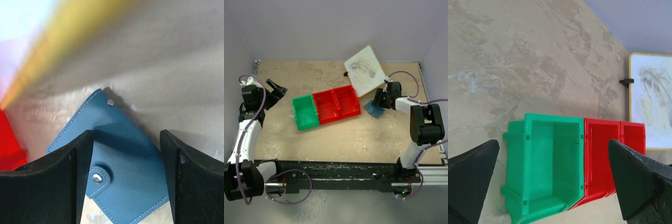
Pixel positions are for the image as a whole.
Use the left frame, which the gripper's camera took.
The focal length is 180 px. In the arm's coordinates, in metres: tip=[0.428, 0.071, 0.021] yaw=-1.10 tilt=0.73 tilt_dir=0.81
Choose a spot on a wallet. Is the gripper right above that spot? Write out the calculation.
Wallet: at (124, 150)
Spot straight below the gripper: (126, 134)
Error right in the image ≈ 0.000 m
Error up in the image ≈ -0.013 m
Image right, in the arm's axes = (cos(yaw), sin(yaw)) = (cos(-1.10), sin(-1.10)) = (0.454, -0.891)
Image up, in the arm's axes = (-sin(yaw), cos(yaw)) = (0.891, 0.454)
Move = error right * image right + error up * image up = 0.000 * (0.454, -0.891) + (-0.013) * (0.891, 0.454) = (-0.012, -0.006) m
New position = tip + move = (0.428, 0.071) + (-0.012, -0.006) = (0.416, 0.065) m
Length of the move = sqrt((-0.012)^2 + (-0.006)^2) = 0.013 m
Lined up (within 0.02 m)? 0.013 < 0.02, so yes
